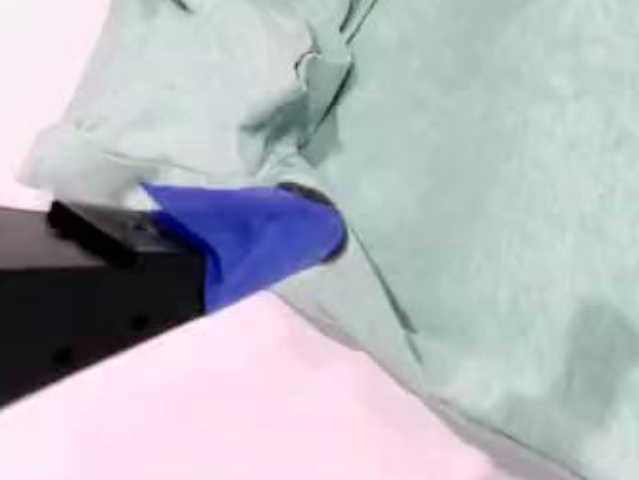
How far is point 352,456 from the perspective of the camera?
0.696 ft

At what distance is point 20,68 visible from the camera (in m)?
0.37

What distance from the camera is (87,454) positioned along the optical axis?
288 millimetres

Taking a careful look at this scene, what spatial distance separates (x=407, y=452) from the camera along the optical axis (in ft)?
0.66

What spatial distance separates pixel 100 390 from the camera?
11.48 inches

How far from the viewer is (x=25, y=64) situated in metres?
0.37

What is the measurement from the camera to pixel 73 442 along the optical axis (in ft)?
0.97

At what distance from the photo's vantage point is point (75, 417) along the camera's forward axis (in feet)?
0.97
